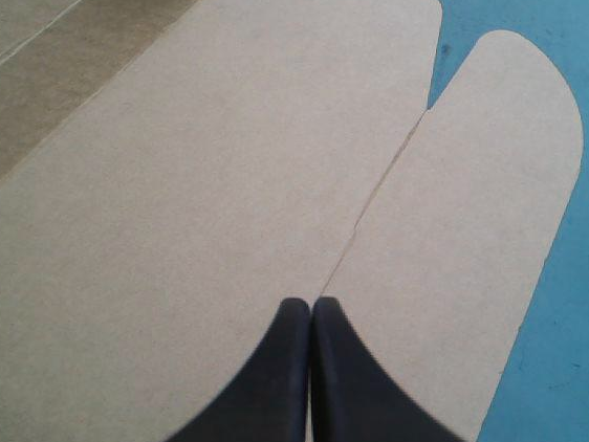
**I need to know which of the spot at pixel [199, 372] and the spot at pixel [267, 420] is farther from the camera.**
spot at pixel [199, 372]

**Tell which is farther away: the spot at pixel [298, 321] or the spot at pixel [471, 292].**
spot at pixel [471, 292]

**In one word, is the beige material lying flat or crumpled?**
Flat

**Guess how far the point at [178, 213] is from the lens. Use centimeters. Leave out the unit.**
30.1

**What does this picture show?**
A close view of flat beige material with rounded ends against a blue surface, with a brownish area at the top left and dark gripper tips at the bottom.

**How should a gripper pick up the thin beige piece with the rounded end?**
Gently, by its edge

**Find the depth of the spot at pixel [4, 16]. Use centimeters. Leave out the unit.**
37.9

